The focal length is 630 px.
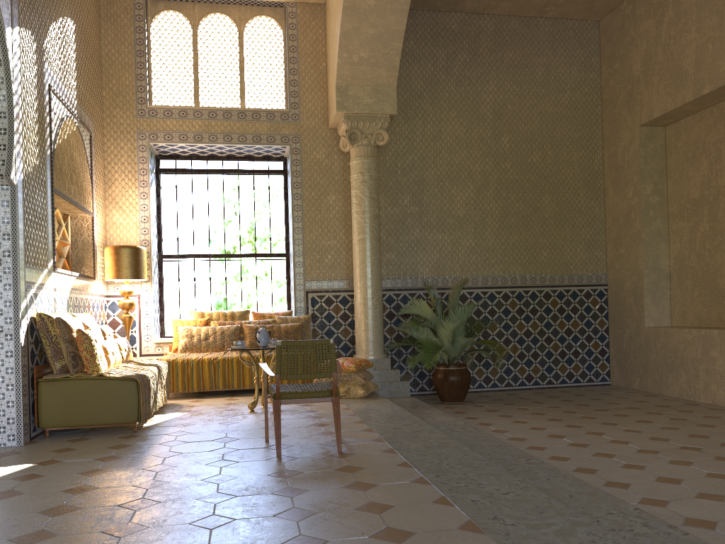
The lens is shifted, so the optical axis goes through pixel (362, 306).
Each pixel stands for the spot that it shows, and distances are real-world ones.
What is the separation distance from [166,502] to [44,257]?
5.00m

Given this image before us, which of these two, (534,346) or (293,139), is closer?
(293,139)

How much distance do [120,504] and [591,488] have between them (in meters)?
4.09

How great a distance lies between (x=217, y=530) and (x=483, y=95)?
470 inches

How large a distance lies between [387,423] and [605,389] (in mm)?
7384

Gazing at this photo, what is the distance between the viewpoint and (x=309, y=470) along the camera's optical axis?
5911mm

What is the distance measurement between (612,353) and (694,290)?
95.4 inches

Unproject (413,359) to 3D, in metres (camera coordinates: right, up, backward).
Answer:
(0.98, -1.00, -12.01)

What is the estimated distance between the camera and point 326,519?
14.8 ft

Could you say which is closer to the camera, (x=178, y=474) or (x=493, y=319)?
(x=178, y=474)

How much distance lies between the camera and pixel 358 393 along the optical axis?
34.9 feet

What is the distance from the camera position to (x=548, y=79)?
14.1 meters

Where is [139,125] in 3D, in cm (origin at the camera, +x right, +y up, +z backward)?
(-444, 363, -1251)

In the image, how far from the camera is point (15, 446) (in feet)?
24.4

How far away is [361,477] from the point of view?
18.5ft

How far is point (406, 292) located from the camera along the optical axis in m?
13.5

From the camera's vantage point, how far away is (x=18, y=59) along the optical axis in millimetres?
7728

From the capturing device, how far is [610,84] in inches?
552

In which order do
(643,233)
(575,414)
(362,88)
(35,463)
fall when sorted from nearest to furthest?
(35,463)
(575,414)
(362,88)
(643,233)

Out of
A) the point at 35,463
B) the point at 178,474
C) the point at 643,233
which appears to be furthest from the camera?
the point at 643,233

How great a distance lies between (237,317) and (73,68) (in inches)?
205

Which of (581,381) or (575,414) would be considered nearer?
(575,414)

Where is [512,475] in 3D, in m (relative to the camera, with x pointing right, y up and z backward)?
(1.34, -1.50, -5.57)
